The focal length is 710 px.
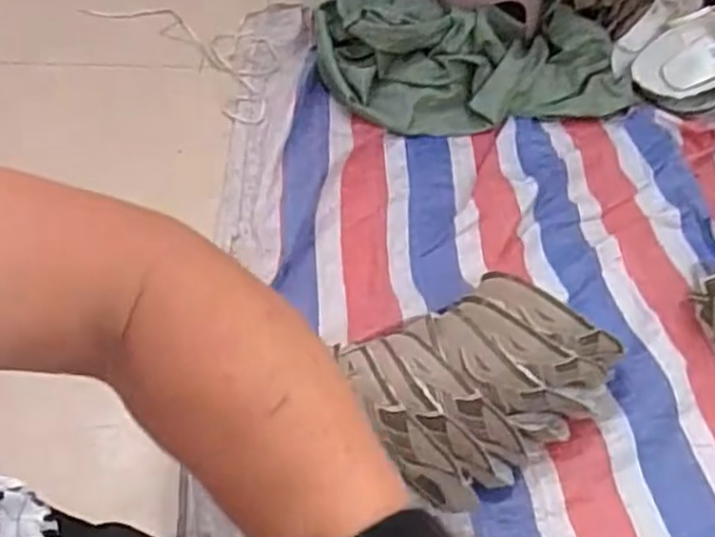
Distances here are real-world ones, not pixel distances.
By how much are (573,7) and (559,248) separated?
55.1 centimetres

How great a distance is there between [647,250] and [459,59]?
17.95 inches

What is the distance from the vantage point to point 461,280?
1082 mm

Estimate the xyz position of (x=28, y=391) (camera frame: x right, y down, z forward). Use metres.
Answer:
(-0.396, 0.146, 0.846)

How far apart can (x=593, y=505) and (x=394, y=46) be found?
796 millimetres

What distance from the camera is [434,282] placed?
3.542 ft

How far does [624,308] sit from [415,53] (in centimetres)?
55.8

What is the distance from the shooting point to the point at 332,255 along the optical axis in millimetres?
1118

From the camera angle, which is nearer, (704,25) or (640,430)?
(640,430)

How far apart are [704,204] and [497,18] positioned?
1.574 ft

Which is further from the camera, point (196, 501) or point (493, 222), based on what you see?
point (493, 222)

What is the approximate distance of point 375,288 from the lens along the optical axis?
3.444ft

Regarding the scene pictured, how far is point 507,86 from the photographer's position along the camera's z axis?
1296mm

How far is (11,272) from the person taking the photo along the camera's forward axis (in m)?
0.247

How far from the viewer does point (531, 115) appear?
1323 millimetres

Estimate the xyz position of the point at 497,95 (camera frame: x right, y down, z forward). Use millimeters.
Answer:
(251, -315, 1286)

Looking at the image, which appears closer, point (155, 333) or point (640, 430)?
point (155, 333)

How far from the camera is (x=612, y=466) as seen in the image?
36.84 inches

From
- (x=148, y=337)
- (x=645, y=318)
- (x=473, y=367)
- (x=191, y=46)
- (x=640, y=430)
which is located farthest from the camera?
(x=191, y=46)

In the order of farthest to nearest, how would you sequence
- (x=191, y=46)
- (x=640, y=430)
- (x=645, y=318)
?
1. (x=191, y=46)
2. (x=645, y=318)
3. (x=640, y=430)

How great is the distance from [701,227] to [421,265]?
477mm

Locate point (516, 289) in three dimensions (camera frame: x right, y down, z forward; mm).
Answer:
(188, 23, 869)

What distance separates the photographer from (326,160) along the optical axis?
1.181m
